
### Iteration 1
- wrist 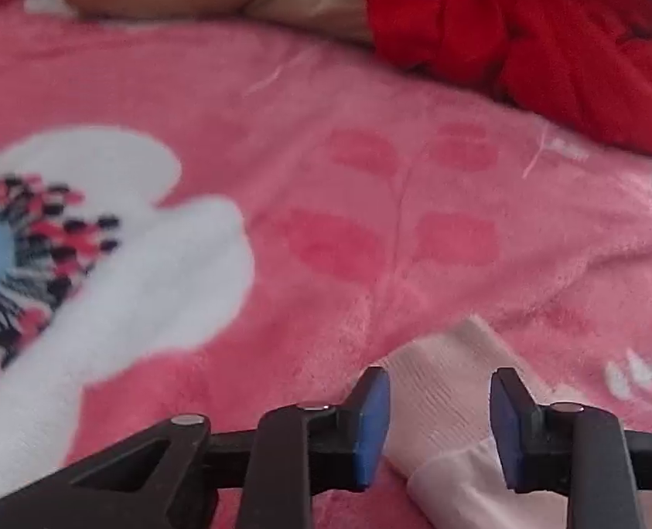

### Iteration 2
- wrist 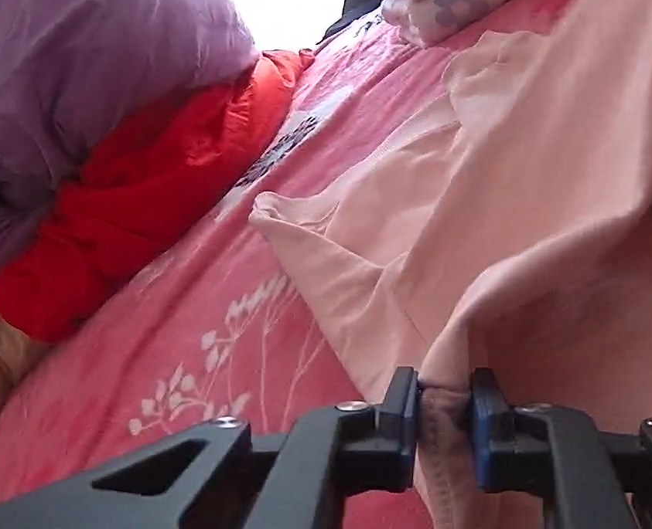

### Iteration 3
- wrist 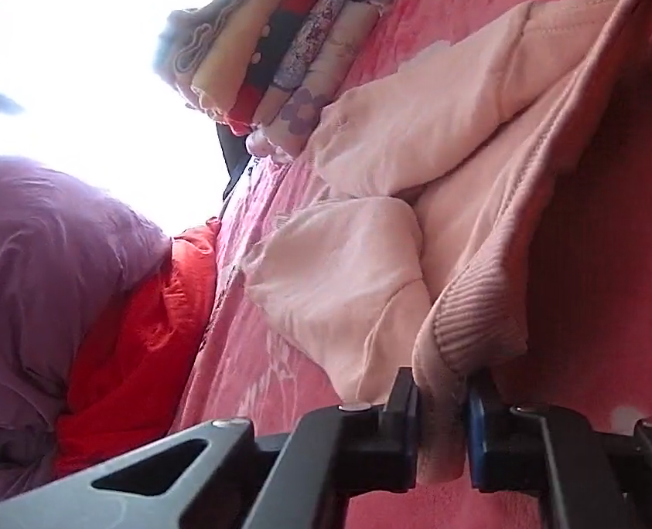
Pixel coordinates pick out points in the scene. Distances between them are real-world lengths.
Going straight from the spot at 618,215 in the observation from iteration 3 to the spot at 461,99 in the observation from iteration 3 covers 114mm.
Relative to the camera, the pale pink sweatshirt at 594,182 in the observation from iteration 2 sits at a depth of 161mm.
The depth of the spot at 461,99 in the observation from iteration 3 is 250mm.
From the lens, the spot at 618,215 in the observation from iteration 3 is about 157mm away.
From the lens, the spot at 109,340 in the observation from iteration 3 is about 701mm away.
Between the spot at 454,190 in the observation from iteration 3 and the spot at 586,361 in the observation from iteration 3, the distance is 127mm.
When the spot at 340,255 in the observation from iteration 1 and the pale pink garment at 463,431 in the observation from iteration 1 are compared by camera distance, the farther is the spot at 340,255 in the observation from iteration 1.
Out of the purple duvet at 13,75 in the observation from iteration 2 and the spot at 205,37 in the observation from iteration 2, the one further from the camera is the spot at 205,37 in the observation from iteration 2.
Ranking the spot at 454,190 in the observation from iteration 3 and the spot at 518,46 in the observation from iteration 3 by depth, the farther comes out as the spot at 454,190 in the observation from iteration 3.
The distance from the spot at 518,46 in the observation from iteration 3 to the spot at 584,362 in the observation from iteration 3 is 139mm.
